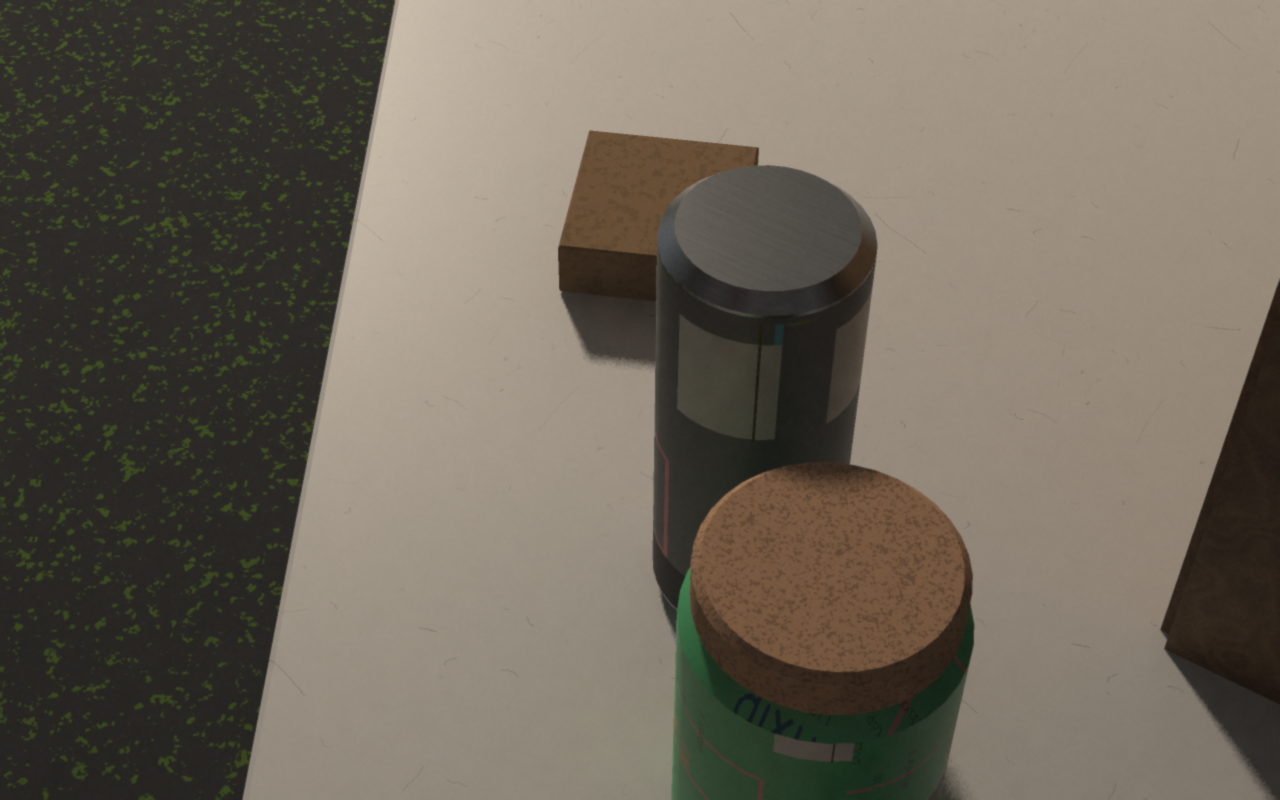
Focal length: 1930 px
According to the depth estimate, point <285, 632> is 546 millimeters from the camera.
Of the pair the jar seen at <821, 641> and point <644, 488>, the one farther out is point <644, 488>.
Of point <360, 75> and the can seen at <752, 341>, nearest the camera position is the can seen at <752, 341>.
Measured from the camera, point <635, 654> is 541 millimeters away.
